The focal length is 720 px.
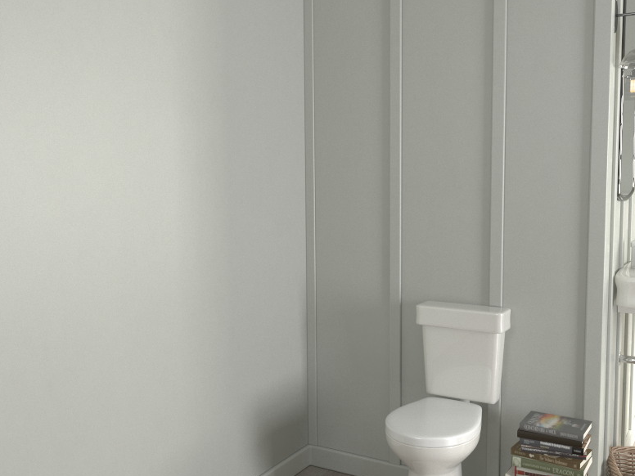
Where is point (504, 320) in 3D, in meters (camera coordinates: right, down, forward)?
(0.66, 0.29, 2.61)

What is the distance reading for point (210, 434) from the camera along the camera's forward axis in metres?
2.57

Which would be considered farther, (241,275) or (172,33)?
(241,275)

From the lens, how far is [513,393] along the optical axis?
2714mm

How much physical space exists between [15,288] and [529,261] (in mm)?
1741

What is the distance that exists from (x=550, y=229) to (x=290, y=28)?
1277 millimetres

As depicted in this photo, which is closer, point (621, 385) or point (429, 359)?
point (429, 359)

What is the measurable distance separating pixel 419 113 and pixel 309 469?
5.18 ft

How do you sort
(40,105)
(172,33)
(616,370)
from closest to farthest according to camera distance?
(40,105) → (172,33) → (616,370)

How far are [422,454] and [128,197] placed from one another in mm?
1240

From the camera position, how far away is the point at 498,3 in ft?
8.53

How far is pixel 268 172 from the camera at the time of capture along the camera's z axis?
2.82 metres

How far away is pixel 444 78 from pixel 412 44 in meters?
0.19

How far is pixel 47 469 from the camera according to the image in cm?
194

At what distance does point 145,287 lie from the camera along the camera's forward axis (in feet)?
7.35

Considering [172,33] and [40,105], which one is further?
[172,33]

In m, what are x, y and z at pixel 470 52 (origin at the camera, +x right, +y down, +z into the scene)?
(0.56, -0.68, 2.67)

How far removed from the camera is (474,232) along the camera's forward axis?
2.73m

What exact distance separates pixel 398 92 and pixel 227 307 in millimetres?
1056

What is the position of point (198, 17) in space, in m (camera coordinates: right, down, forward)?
(-0.40, -0.74, 2.41)

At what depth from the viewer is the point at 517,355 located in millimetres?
2693

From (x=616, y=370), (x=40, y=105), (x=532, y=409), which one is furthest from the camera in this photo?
(x=616, y=370)

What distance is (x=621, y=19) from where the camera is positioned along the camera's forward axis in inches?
102
